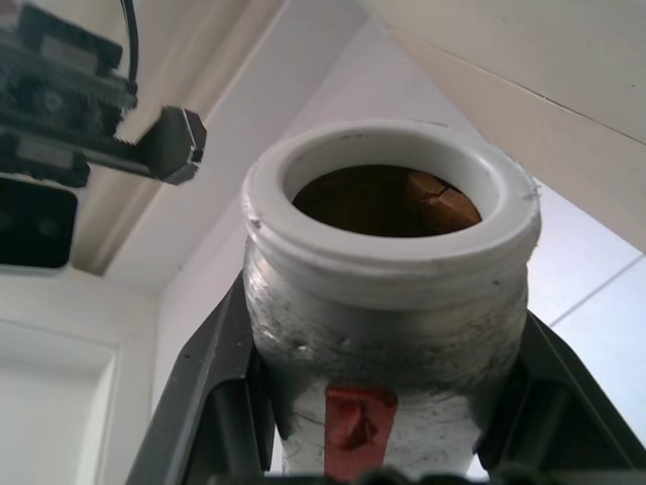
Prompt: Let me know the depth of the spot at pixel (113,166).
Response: 6.6 inches

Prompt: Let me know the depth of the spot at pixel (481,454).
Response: 2.8 inches

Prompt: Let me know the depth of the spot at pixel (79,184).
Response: 6.5 inches

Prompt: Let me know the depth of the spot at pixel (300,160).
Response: 2.5 inches

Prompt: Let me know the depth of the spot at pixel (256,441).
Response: 2.6 inches

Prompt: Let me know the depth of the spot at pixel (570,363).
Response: 2.5 inches

